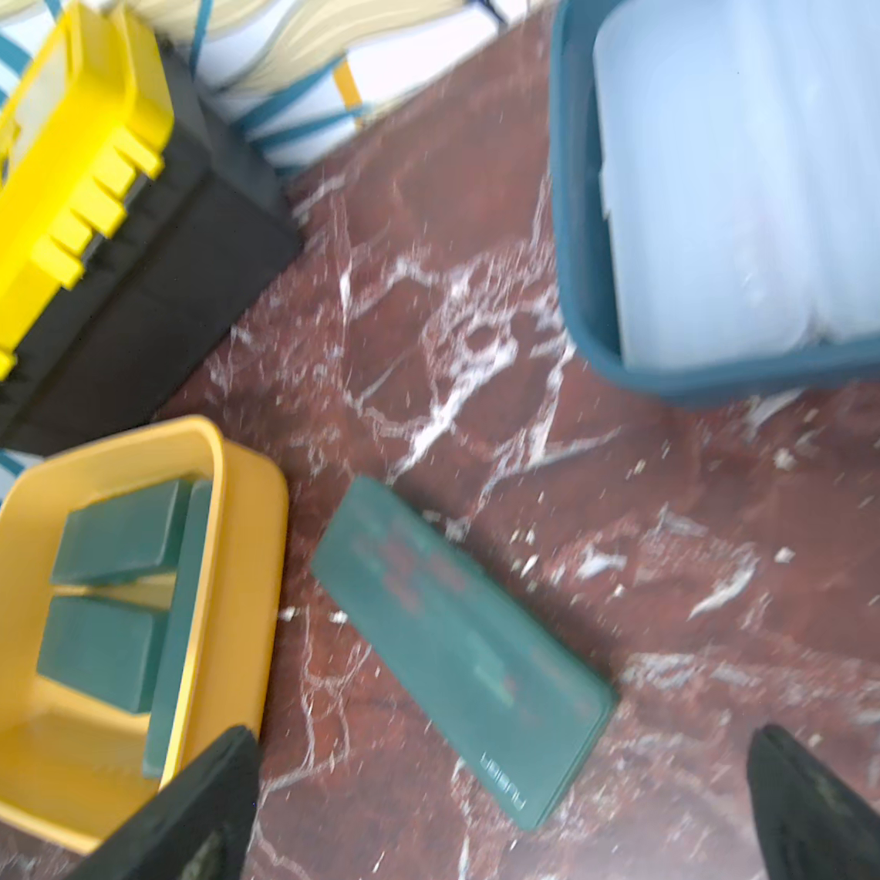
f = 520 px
**Please state the horizontal and vertical adjustment that aligns the gripper's axis with the blue plastic tray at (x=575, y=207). Report lengths in millimeters.**
34 millimetres right, 76 millimetres up

**Forward gap along the gripper's pointing direction between gripper tips and the blue plastic tray, in millimeters?**
roughly 207 millimetres

